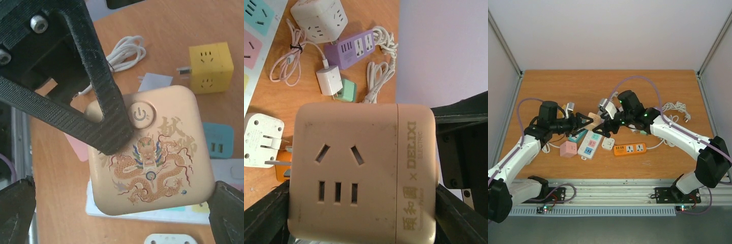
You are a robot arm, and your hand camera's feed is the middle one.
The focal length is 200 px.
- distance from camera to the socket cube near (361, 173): 7.5 centimeters
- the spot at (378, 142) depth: 7.7 centimeters
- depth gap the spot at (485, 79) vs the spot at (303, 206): 59.3 centimeters
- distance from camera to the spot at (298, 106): 31.1 centimeters
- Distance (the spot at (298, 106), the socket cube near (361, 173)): 26.1 centimeters
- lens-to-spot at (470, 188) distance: 16.6 centimeters
